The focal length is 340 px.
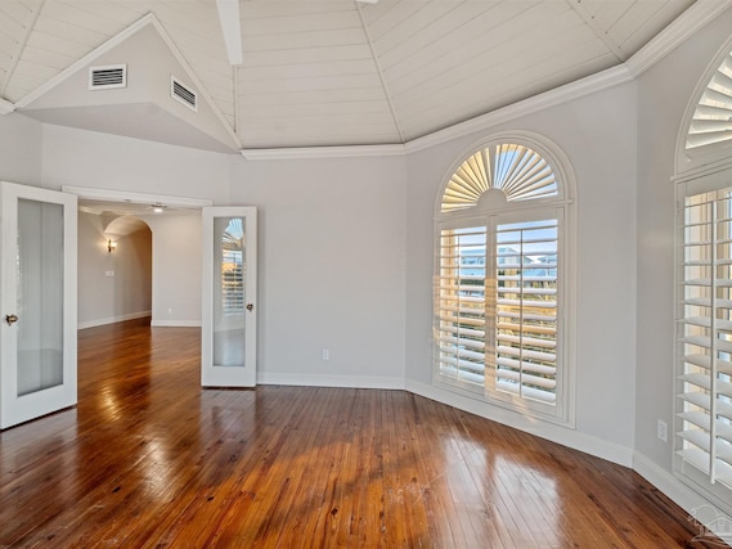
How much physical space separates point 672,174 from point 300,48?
305 centimetres

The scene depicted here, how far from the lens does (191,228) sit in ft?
27.6

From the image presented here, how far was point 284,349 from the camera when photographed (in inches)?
167

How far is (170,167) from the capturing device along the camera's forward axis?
3.89 meters

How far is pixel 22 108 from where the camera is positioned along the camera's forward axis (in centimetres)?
293

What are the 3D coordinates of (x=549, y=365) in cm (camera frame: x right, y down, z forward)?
(154, 77, 293)

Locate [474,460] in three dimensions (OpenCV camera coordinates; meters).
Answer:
(0.81, 1.41, 2.60)

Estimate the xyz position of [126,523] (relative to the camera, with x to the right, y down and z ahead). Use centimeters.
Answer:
(-134, 139, 181)

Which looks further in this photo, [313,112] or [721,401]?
[313,112]

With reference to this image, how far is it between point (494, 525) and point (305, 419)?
1.85m

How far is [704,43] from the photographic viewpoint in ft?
6.77

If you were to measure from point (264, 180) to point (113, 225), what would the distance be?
21.8ft

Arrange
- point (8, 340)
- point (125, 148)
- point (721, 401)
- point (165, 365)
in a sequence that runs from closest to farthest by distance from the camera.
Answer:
point (721, 401)
point (8, 340)
point (125, 148)
point (165, 365)

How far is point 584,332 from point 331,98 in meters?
3.21

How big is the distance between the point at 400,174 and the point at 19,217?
3848mm

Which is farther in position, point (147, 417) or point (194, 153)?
point (194, 153)

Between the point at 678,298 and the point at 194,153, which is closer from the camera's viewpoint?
the point at 678,298

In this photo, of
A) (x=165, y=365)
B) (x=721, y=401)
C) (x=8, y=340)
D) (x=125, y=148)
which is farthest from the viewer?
(x=165, y=365)

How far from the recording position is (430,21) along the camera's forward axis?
273 centimetres

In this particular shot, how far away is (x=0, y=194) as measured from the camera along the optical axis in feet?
9.07

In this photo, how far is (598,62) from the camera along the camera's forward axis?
104 inches

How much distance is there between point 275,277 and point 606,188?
3.43m

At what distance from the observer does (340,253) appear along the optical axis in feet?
13.7
